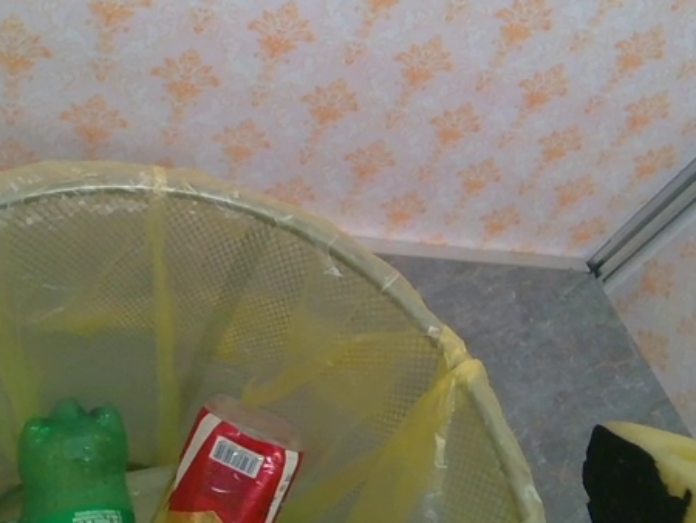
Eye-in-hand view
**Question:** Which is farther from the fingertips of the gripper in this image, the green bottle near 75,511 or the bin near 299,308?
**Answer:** the green bottle

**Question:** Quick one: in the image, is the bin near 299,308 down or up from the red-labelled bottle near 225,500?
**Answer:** up

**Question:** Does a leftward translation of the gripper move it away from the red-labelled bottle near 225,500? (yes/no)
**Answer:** no

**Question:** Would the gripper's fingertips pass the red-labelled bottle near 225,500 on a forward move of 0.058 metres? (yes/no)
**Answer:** no

